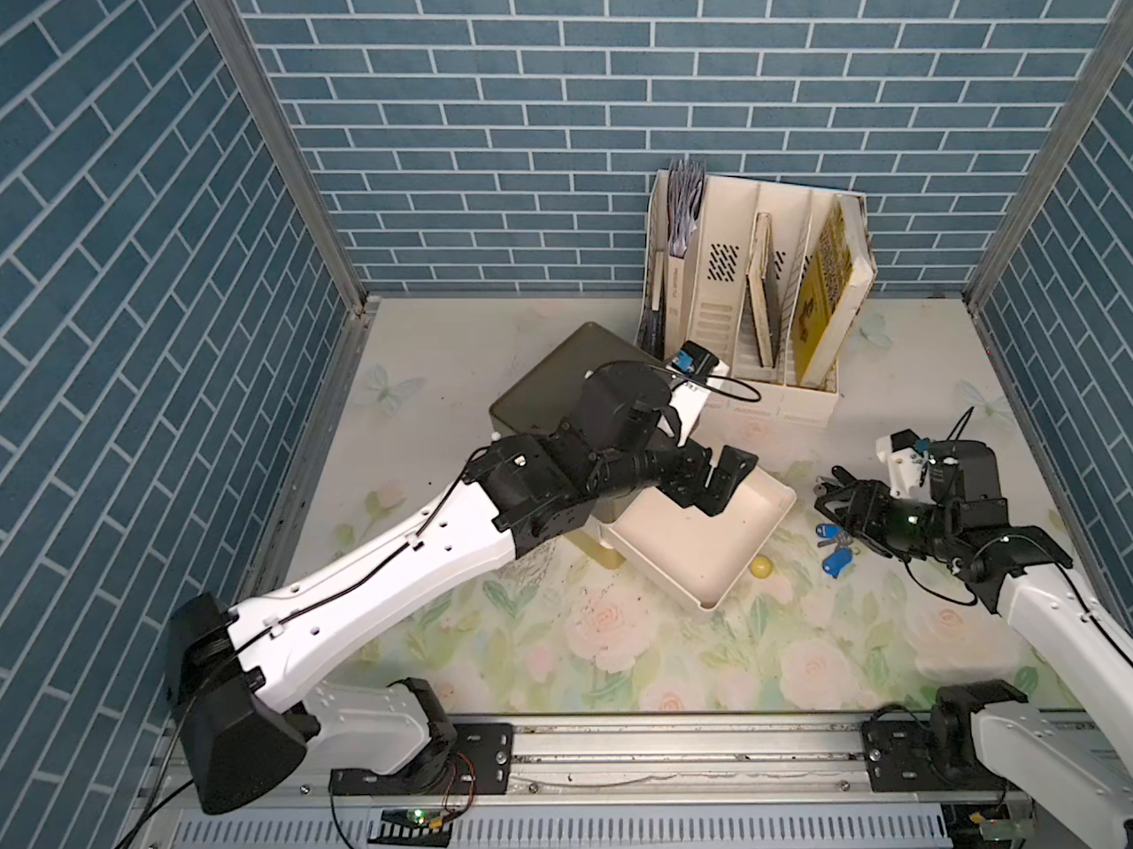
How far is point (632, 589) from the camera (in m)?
0.883
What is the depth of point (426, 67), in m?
0.929
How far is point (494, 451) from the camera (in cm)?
51.2
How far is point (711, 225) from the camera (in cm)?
108.7
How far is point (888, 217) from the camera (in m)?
1.131
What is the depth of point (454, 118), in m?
0.989
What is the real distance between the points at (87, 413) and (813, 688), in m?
0.868
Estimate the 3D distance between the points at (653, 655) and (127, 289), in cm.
74.6
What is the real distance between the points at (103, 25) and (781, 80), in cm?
81.4
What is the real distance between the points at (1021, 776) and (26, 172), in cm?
105.1
